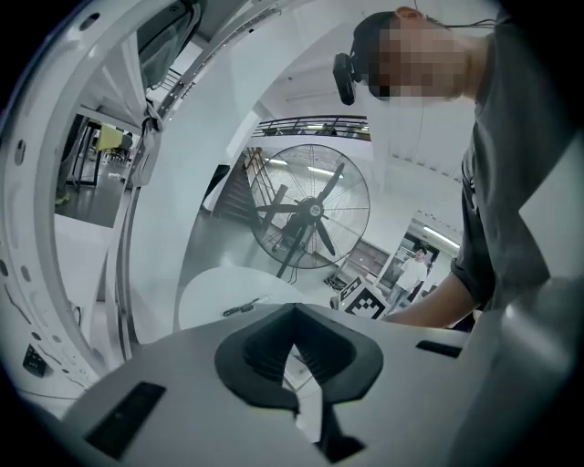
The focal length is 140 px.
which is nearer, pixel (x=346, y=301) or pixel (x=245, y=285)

pixel (x=346, y=301)

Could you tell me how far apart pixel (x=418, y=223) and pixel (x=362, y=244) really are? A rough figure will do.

176 cm

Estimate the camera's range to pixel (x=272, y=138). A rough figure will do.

396 cm

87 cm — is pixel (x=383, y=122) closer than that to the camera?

no

